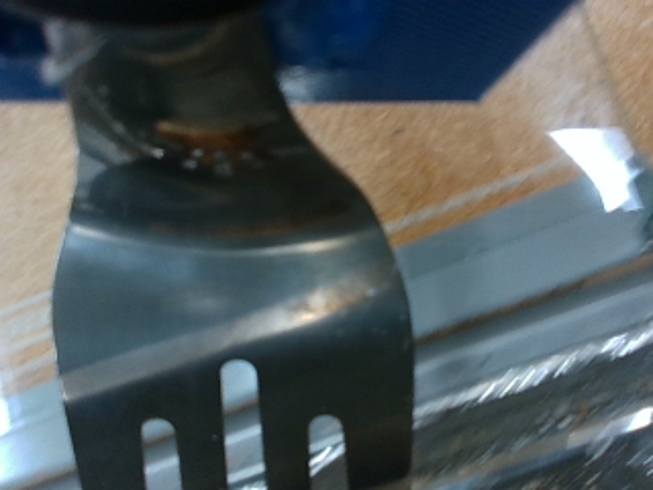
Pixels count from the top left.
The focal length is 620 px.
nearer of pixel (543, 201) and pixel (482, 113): Pixel (543, 201)
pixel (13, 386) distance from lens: 24.2 cm
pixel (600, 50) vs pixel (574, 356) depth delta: 7.1 cm
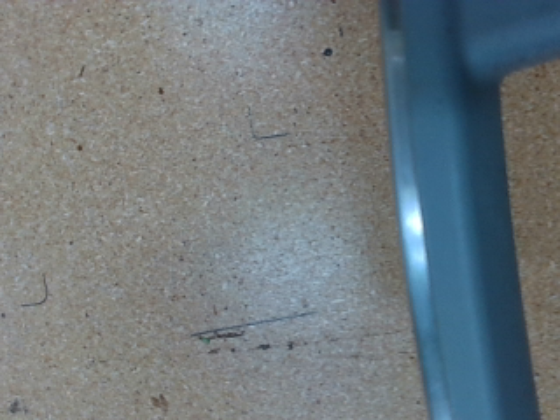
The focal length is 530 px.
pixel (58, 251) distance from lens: 25.6 cm
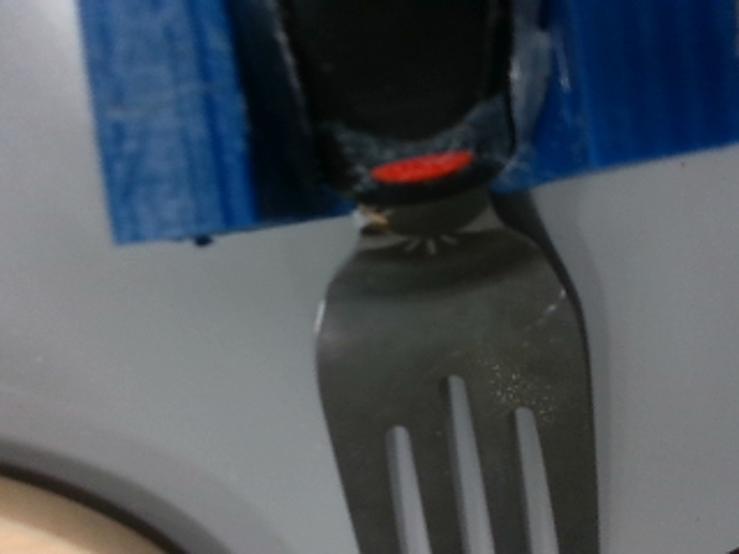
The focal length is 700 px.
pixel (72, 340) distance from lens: 11.4 cm
